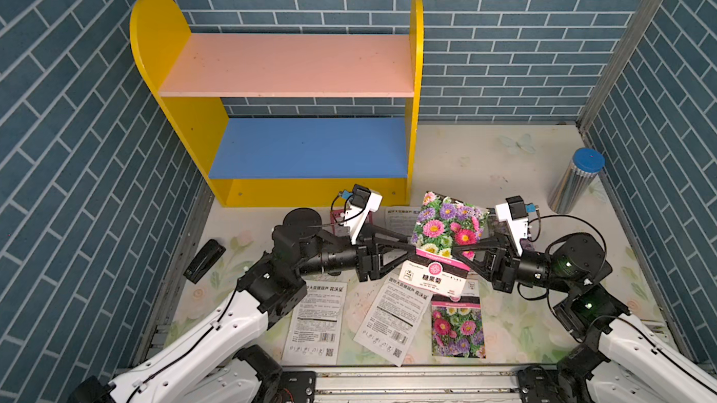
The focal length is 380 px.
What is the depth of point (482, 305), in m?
0.867
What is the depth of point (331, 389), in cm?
76.8
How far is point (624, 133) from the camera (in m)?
1.069
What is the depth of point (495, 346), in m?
0.813
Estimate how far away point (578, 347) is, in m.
0.697
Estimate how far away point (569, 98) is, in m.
1.207
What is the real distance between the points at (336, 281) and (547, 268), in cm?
49.0
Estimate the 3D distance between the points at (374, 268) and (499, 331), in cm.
40.9
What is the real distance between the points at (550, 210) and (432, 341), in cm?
47.9
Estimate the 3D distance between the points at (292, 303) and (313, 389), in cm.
30.5
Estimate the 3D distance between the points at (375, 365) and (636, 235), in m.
0.774
